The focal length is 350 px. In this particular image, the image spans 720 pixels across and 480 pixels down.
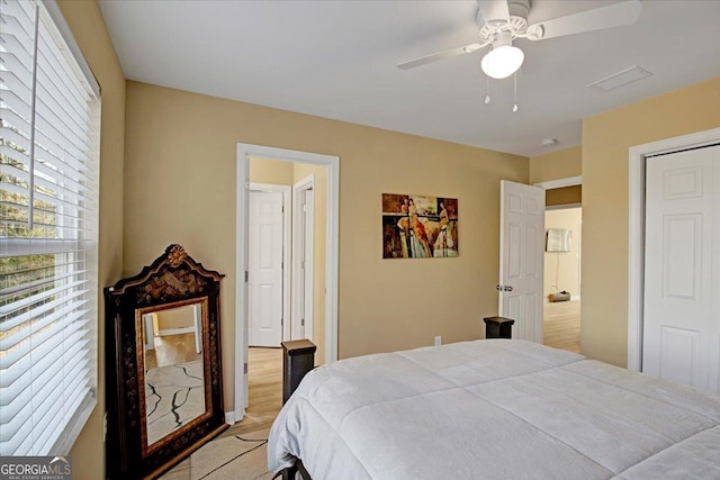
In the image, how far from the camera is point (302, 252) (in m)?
4.43

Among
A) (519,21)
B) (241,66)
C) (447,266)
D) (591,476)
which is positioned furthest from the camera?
(447,266)

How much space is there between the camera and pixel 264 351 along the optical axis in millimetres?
4367

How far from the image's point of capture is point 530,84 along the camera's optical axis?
96.9 inches

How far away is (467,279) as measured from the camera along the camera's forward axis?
12.8 ft

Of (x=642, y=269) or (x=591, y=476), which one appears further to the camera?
(x=642, y=269)

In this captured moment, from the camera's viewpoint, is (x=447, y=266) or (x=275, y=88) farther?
(x=447, y=266)

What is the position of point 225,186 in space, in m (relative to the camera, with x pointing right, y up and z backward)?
(-1.03, 0.41, -2.71)

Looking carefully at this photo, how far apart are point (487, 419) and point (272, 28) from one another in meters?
2.02

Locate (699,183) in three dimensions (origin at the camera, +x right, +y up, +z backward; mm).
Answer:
(2388, 396, -2486)

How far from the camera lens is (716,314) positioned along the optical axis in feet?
7.88

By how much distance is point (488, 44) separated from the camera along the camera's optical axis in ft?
5.78

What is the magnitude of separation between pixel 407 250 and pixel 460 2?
228cm

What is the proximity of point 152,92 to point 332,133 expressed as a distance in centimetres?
139

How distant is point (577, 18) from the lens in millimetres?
1393

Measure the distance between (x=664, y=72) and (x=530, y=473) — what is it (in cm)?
264

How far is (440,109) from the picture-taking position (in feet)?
9.59

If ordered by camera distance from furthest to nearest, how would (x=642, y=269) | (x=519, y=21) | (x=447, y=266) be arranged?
(x=447, y=266)
(x=642, y=269)
(x=519, y=21)

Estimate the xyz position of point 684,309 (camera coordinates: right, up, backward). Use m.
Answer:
(2.34, -0.50, -2.55)

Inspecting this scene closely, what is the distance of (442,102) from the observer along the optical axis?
2783 millimetres

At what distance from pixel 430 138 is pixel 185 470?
3.39 meters

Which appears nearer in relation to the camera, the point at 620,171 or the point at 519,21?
the point at 519,21

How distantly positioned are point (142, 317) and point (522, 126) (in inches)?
134
